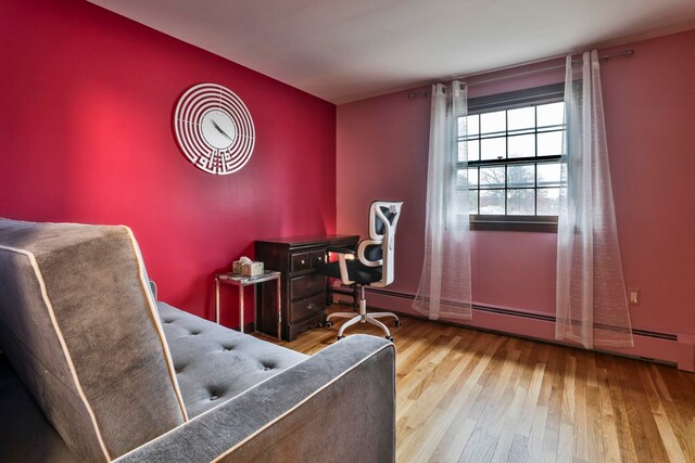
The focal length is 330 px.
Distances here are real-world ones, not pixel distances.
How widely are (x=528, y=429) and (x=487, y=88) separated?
109 inches

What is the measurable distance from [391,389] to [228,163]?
2.40m

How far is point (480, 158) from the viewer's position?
3205 mm

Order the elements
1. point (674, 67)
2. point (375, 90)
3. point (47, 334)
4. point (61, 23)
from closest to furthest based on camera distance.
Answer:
point (47, 334) → point (61, 23) → point (674, 67) → point (375, 90)

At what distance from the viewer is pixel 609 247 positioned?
253cm

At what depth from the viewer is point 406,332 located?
3.12 metres

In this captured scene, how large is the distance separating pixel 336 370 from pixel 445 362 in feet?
6.26

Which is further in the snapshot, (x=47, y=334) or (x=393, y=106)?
(x=393, y=106)

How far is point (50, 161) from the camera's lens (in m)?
1.94

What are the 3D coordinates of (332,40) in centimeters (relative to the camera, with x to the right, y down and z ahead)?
(-11, -145, 253)

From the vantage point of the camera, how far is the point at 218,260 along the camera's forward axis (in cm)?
282

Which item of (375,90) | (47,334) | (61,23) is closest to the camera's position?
(47,334)

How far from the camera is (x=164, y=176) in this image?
96.4 inches

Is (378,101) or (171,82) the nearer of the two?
(171,82)

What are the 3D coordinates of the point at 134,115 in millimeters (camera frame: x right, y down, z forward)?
(-1451, -790, 2271)

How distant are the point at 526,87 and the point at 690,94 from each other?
1072mm

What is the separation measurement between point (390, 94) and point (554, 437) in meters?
3.27

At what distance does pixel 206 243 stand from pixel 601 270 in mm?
3103

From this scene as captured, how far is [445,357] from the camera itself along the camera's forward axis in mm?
2578

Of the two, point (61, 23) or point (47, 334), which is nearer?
point (47, 334)

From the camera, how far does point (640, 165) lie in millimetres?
2508

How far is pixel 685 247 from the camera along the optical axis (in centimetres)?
239

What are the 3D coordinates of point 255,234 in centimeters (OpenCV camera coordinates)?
(-86, 3, 313)
